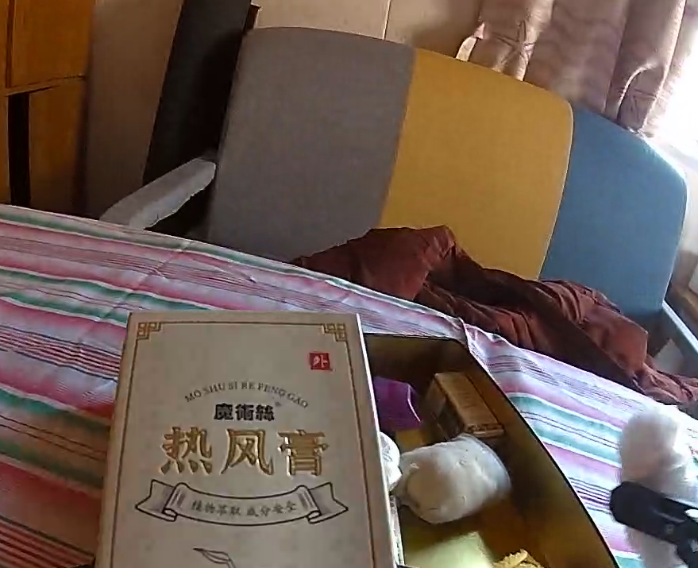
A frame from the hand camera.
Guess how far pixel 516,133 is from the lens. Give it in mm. about 1017 millimetres
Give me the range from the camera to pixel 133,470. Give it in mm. about 73 millimetres
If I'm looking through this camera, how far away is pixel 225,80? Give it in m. about 1.098 metres
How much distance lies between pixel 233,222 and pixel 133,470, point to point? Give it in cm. about 104.8 centimetres
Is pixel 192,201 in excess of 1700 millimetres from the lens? no
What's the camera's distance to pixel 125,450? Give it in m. about 0.075 metres
